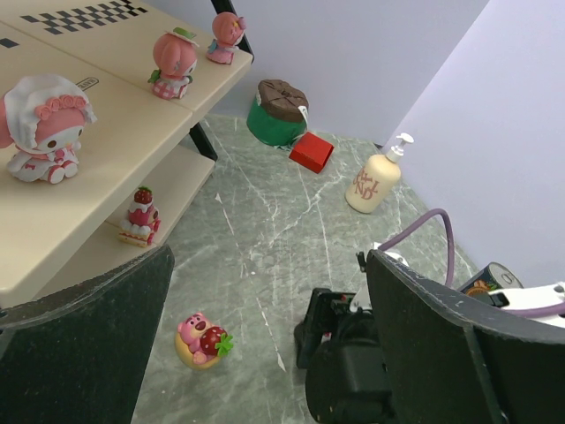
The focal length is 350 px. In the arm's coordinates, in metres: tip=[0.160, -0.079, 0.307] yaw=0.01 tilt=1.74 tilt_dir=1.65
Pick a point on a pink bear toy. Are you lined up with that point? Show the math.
Pink bear toy: at (228, 26)
Going straight down, the gripper lands: below the image
Gap right in the image: about -0.063 m
Gap up in the image: about 0.360 m
Image right, in the arm's axes = (cos(yaw), sin(yaw)) = (cos(0.01), sin(0.01)) = (1.000, 0.010)
Image up, in the arm's axes = (-sin(yaw), cos(yaw)) = (-0.010, 1.000)
Move = gap right * image right + gap up * image up = -0.063 * (1.000, 0.010) + 0.360 * (-0.010, 1.000) = (-0.067, 0.359) m
Target = tip + move = (0.160, -0.079) + (-0.067, 0.359) = (0.093, 0.280) m
Distance to move = sqrt((-0.067)^2 + 0.359^2) = 0.365 m
Lined up (within 0.02 m)? 0.365 >= 0.02, so no
